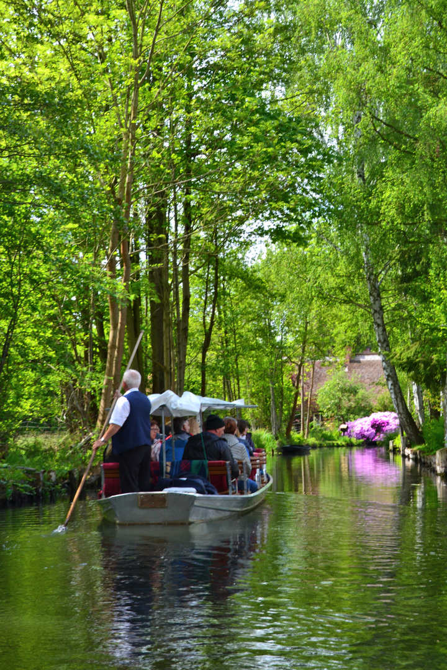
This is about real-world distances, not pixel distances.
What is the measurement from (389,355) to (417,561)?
20.9 meters

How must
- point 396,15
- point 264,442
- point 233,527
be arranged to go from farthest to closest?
1. point 264,442
2. point 396,15
3. point 233,527

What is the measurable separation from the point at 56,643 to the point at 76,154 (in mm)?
8880

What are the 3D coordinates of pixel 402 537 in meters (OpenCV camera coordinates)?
(2.57, 2.91, 11.51)

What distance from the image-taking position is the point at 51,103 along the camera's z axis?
12.7 metres

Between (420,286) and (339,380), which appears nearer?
(420,286)

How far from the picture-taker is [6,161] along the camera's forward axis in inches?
589

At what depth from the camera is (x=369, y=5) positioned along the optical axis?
2666 cm

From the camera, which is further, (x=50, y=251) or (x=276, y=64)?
(x=276, y=64)

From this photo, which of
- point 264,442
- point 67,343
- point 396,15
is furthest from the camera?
point 264,442

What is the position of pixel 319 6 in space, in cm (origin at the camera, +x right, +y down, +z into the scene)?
(340, -1165, 2844)

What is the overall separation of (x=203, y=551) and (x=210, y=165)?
11549 millimetres

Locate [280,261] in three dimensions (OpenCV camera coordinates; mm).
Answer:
(3396, -4350, 47438)

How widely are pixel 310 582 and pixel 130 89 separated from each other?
45.6 feet

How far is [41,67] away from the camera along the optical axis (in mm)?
16500

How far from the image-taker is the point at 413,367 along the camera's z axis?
29.1 m

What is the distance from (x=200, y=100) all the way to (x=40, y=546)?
39.9 feet

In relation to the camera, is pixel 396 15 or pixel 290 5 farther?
pixel 290 5

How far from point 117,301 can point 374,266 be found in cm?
1736

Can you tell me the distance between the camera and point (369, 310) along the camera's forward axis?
108ft

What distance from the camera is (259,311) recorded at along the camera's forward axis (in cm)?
4644

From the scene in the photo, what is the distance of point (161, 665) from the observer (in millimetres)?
5512

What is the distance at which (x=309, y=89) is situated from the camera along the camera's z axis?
23094 millimetres
